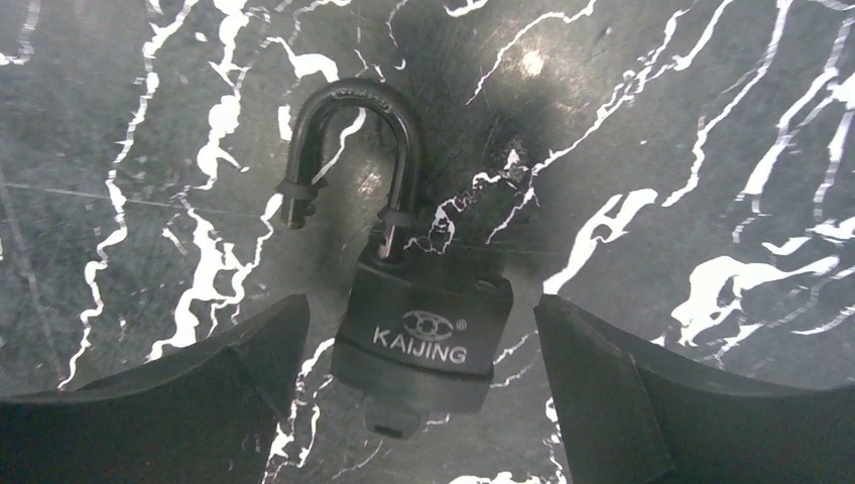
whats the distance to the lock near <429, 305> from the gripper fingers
1.2cm
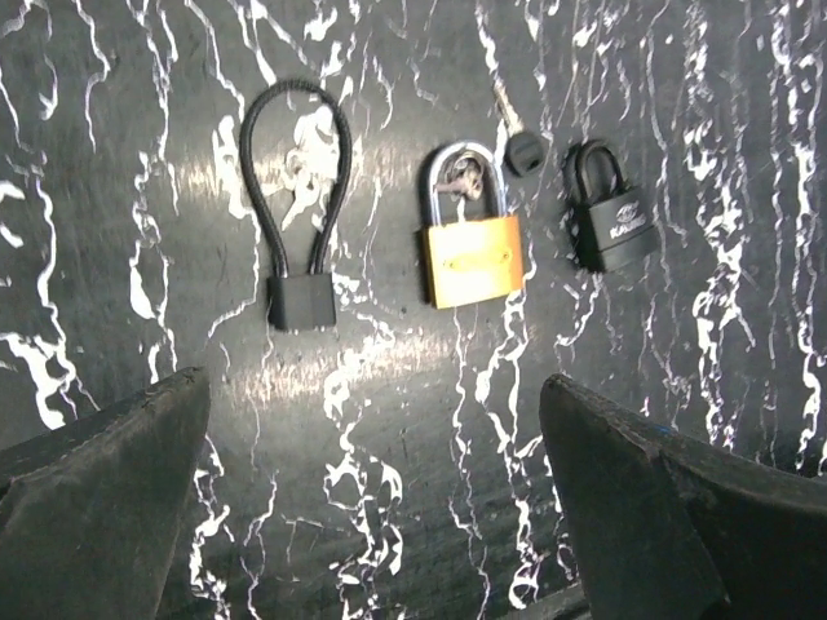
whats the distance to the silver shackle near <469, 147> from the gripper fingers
24.0cm
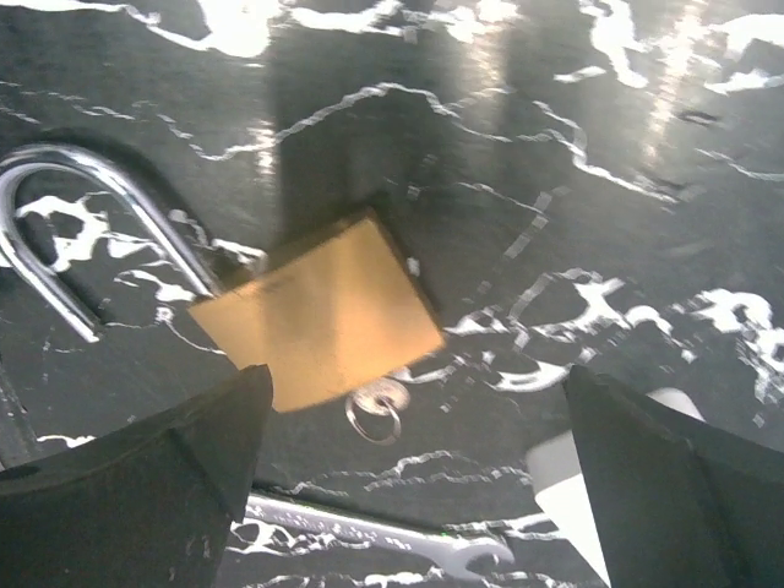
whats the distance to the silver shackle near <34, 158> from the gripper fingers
12.3cm
